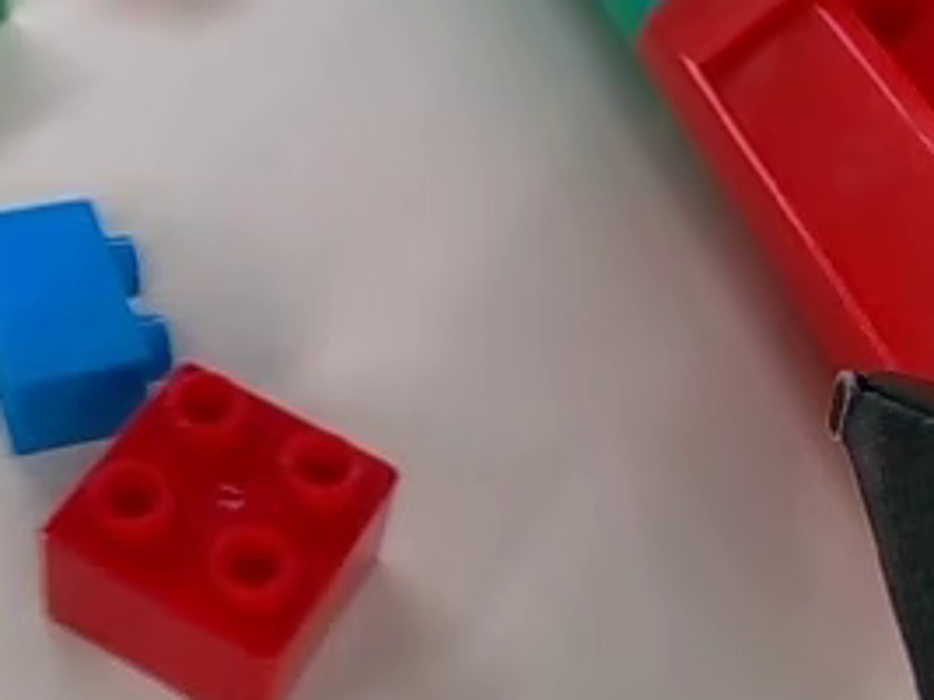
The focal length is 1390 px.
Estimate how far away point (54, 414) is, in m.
0.182
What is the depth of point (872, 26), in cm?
20.9
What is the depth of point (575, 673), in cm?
17.1
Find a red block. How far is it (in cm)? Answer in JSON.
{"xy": [218, 540], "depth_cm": 15.5}
